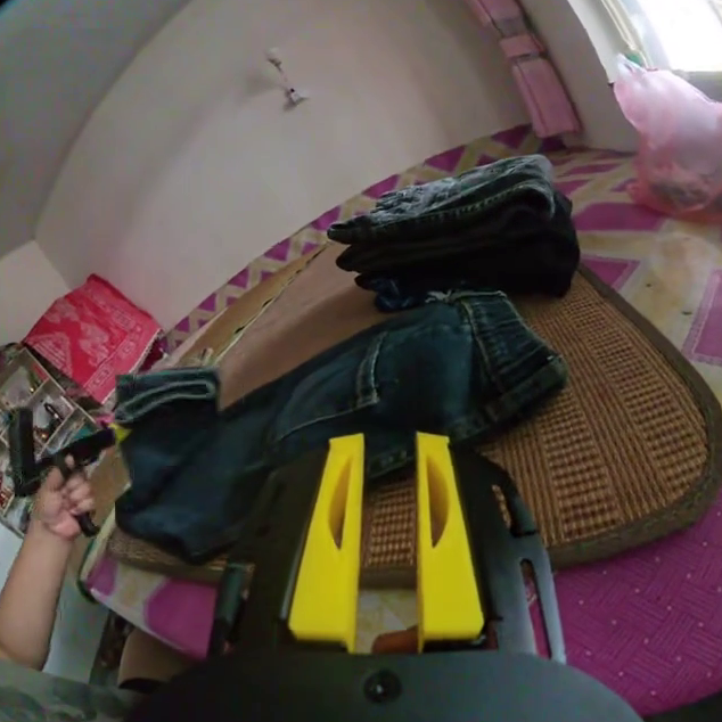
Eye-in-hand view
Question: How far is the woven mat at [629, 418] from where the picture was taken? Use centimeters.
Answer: Estimated at 19.4 centimeters.

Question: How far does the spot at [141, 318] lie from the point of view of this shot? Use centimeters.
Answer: Roughly 268.4 centimeters from the viewpoint.

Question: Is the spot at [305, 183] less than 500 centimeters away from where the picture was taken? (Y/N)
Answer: Y

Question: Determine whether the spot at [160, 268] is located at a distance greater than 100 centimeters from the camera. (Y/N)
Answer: Y

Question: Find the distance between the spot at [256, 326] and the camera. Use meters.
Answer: Around 1.124 meters.

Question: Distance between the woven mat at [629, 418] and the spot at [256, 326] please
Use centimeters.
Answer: 110.1 centimeters

